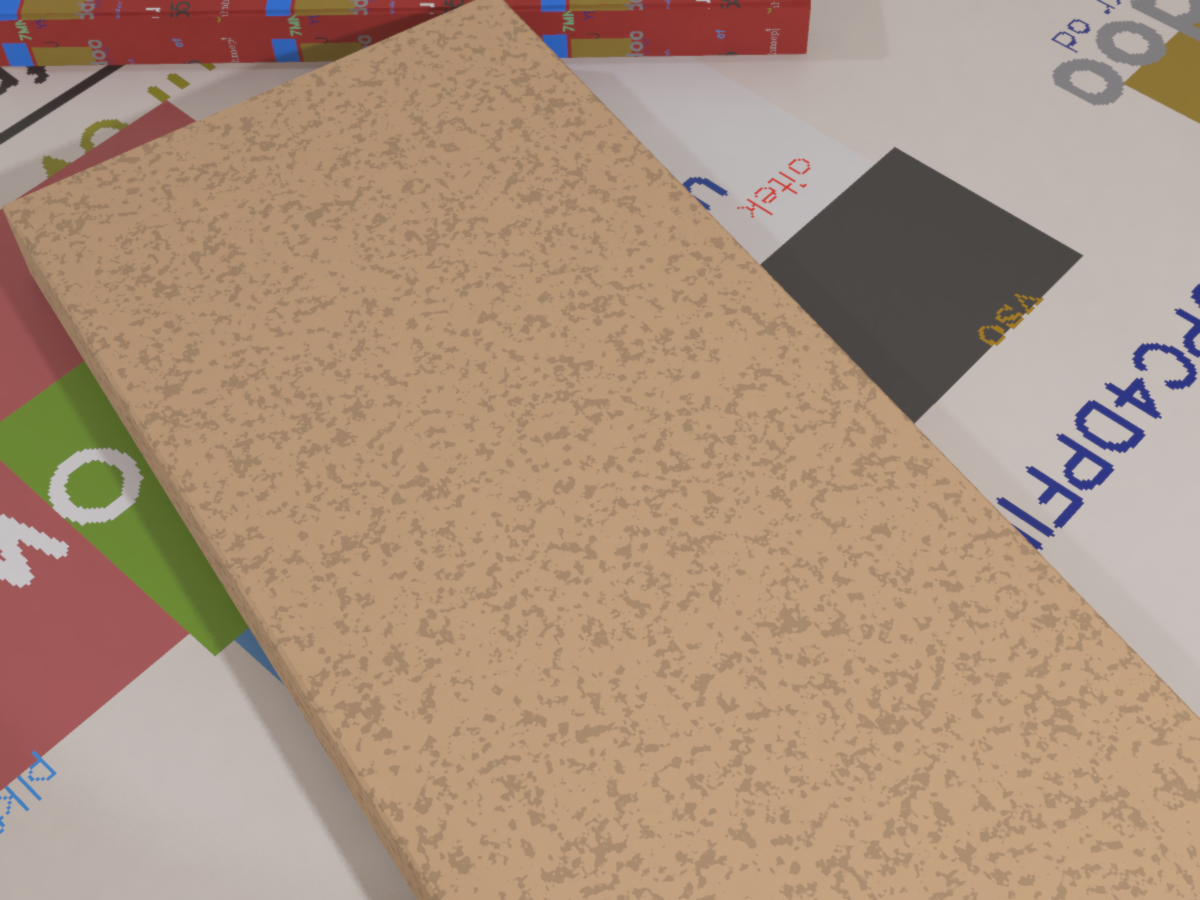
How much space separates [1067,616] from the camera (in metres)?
0.287

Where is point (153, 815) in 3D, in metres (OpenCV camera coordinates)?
(-0.077, 0.063, 0.294)

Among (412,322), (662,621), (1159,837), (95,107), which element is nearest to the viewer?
(1159,837)

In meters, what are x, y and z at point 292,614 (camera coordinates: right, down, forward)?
(-0.053, 0.028, 0.291)

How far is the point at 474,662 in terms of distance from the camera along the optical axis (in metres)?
0.285

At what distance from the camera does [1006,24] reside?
40.9 cm

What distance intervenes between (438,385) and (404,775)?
7.9 centimetres

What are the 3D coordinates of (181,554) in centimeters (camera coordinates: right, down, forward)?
(-8.0, 2.0, 32.5)

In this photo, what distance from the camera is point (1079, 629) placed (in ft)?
0.937

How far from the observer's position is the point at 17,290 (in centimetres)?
36.6

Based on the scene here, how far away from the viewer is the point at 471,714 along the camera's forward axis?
0.279 metres

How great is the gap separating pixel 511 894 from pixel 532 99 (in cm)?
17.7

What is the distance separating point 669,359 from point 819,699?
76 millimetres

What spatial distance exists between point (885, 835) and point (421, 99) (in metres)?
0.188

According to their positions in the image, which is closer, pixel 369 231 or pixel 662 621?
pixel 662 621

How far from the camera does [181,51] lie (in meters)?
0.404

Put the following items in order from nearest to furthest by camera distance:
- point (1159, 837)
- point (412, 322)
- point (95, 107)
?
point (1159, 837)
point (412, 322)
point (95, 107)

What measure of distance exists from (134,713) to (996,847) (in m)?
0.151

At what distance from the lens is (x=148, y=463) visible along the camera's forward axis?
336 millimetres

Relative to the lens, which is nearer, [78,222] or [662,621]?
[662,621]

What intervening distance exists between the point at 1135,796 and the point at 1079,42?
206 mm

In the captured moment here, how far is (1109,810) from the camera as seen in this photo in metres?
0.267

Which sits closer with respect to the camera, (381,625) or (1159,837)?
(1159,837)
